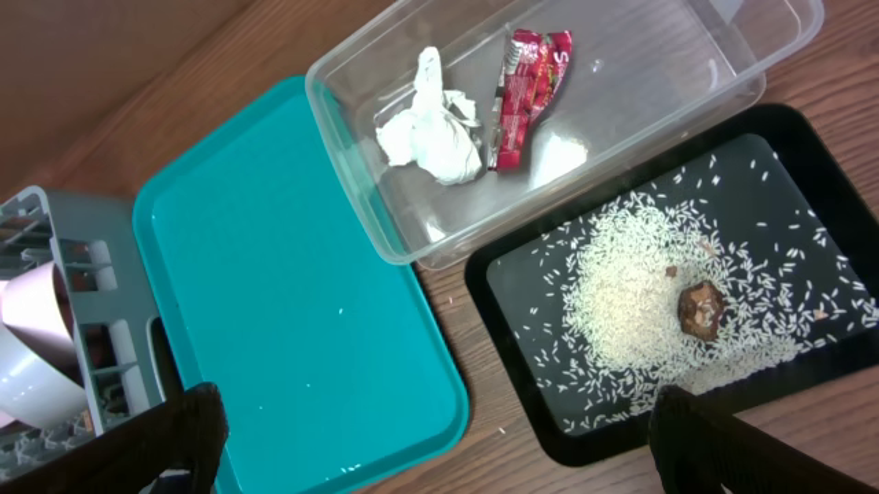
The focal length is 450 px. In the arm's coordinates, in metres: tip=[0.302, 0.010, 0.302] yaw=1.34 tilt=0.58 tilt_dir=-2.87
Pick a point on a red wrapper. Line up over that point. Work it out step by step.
Red wrapper: at (539, 52)
Where the gripper would land: (544, 308)
Error right in the image ≈ -0.001 m
Error up in the image ≈ 0.220 m
Image right, in the arm's axes = (cos(yaw), sin(yaw)) = (cos(1.34), sin(1.34)) = (0.229, 0.973)
Image up, in the arm's axes = (-sin(yaw), cos(yaw)) = (-0.973, 0.229)
Move = error right × image right + error up × image up = -0.001 × (0.229, 0.973) + 0.220 × (-0.973, 0.229) = (-0.214, 0.049) m
Target = tip + move = (0.302, 0.010) + (-0.214, 0.049) = (0.088, 0.059) m
Length of the move = √((-0.214)² + 0.049²) = 0.220 m
Already lined up (within 0.02 m)? 0.220 ≥ 0.02, so no
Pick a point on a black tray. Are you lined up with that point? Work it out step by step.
Black tray: at (779, 128)
Where the gripper would land: (544, 308)
Error right in the image ≈ 0.174 m
Error up in the image ≈ 0.139 m
Image right, in the arm's axes = (cos(yaw), sin(yaw)) = (cos(1.34), sin(1.34)) = (0.229, 0.973)
Image up, in the arm's axes = (-sin(yaw), cos(yaw)) = (-0.973, 0.229)
Move = error right × image right + error up × image up = 0.174 × (0.229, 0.973) + 0.139 × (-0.973, 0.229) = (-0.095, 0.201) m
Target = tip + move = (0.302, 0.010) + (-0.095, 0.201) = (0.207, 0.211) m
Length of the move = √((-0.095)² + 0.201²) = 0.222 m
Lined up (within 0.02 m)? 0.222 ≥ 0.02, so no
